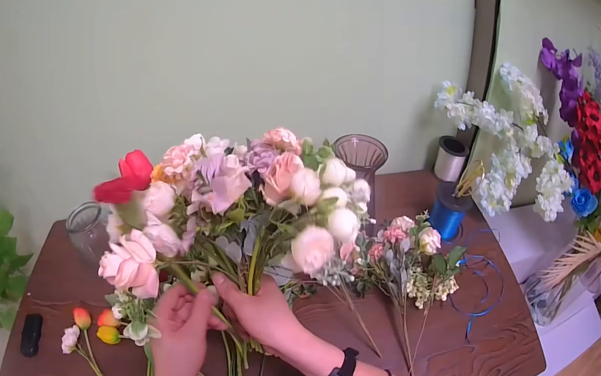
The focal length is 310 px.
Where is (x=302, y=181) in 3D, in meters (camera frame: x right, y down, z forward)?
(0.002, -0.005, 0.257)

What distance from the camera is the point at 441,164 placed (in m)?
0.765

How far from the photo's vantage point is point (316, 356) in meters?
0.328

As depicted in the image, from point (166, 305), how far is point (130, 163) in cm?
16.9

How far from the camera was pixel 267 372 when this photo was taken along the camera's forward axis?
1.409 ft

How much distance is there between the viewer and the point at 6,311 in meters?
0.491

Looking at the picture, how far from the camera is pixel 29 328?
1.399ft

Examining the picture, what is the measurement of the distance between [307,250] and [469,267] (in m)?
0.515

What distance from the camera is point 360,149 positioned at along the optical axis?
0.565 metres

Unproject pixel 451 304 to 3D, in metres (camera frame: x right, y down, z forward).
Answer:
(0.307, 0.212, 0.519)

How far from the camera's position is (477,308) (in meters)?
0.506

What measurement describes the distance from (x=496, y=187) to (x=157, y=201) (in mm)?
684

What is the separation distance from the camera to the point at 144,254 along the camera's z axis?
22.0 cm

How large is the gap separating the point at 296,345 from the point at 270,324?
40 mm

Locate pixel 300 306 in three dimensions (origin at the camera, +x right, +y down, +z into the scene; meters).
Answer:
(0.006, 0.219, 0.549)

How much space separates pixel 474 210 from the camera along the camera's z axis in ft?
2.246
